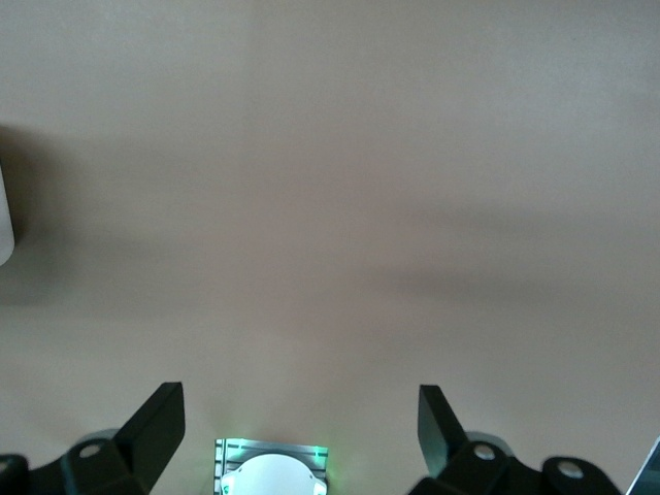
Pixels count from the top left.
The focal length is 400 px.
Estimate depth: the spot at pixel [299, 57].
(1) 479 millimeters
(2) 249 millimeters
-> 1
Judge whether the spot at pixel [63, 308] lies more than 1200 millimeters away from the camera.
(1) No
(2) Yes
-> 1
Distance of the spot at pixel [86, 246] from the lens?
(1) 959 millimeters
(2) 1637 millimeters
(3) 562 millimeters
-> 3
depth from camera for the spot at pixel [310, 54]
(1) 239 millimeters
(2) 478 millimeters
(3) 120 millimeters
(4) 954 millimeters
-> 2
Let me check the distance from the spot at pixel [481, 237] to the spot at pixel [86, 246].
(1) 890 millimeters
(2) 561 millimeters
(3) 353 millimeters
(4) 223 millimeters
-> 2
